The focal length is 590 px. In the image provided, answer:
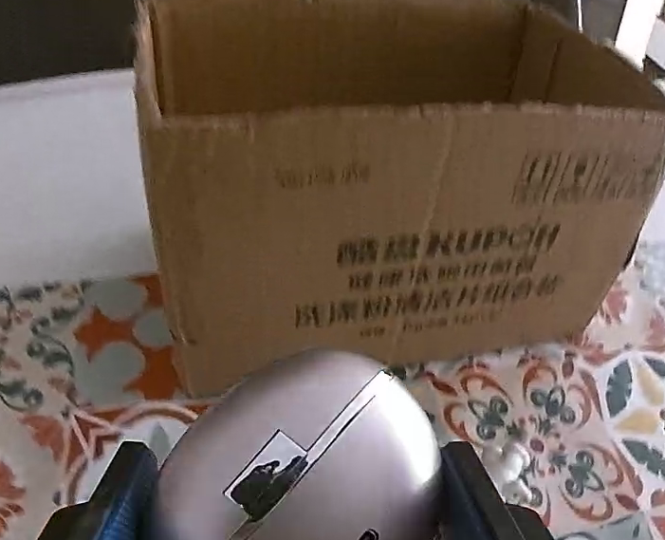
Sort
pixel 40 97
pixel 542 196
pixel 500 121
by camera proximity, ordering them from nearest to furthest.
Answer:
pixel 500 121 < pixel 542 196 < pixel 40 97

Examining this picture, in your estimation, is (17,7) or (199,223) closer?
(199,223)

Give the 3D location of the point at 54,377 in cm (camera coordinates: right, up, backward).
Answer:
(-14.6, -5.5, -27.8)

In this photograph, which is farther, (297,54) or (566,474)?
(297,54)

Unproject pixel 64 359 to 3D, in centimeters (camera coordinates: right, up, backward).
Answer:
(-14.4, -4.7, -28.7)

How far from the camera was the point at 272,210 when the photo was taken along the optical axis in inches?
8.01

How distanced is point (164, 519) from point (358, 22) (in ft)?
0.937

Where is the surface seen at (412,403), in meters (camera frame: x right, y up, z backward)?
(0.016, -0.026, -0.111)

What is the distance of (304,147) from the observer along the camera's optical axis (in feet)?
0.619

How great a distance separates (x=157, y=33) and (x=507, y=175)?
192 millimetres

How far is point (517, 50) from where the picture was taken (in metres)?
0.343

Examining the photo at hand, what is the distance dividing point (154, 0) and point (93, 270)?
16.5cm

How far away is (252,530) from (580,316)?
26.9 cm

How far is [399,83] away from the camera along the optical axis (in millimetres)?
342

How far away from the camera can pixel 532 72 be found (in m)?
0.338

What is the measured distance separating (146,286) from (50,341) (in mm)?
66

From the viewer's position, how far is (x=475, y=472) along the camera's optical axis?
0.102 m

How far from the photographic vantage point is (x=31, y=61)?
54.4 cm

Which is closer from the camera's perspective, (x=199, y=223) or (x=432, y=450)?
(x=432, y=450)

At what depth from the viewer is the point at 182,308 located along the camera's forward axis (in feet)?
0.745

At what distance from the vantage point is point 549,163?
8.63 inches

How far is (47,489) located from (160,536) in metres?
0.181

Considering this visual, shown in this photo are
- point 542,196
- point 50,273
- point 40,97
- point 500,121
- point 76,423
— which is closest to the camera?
point 500,121
